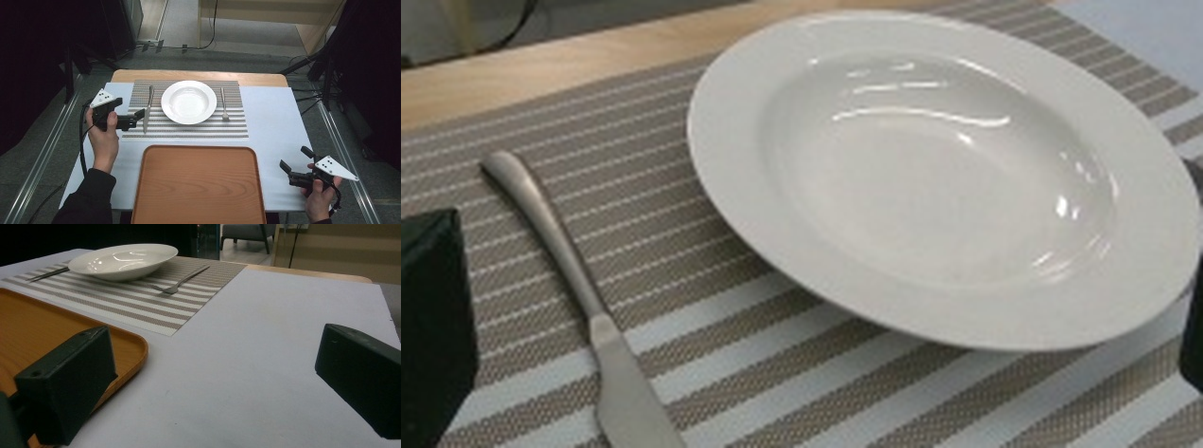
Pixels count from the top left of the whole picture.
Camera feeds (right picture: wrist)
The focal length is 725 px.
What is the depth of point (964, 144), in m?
0.35
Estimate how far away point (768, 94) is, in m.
0.33
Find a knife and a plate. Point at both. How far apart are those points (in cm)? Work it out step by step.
Knife: pixel (619, 396), depth ≈ 24.1 cm
Plate: pixel (942, 164), depth ≈ 34.1 cm
Difference in the image plane ≈ 15.9 cm
Depth difference = 34.1 − 24.1 = 10.0 cm
Straight-line distance = √(difference in the image plane² + depth difference²) = √(15.9² + 10.0²) = 18.8 cm
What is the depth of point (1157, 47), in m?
0.46
